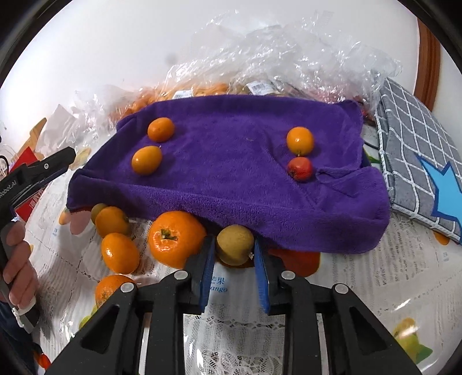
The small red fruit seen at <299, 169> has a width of 0.024 metres.
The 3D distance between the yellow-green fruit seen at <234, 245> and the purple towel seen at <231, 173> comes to 0.089 metres.
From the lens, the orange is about 0.169 metres away.
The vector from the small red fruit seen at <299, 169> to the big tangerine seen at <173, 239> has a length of 0.118 metres.
